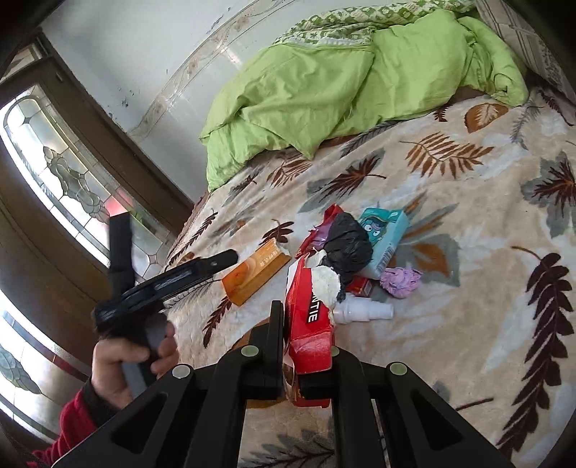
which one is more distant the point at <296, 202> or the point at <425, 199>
the point at <296, 202>
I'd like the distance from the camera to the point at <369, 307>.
18.0 centimetres
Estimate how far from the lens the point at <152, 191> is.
97.6 centimetres
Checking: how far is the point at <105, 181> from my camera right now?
75.6 centimetres
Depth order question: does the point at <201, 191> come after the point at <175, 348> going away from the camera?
yep
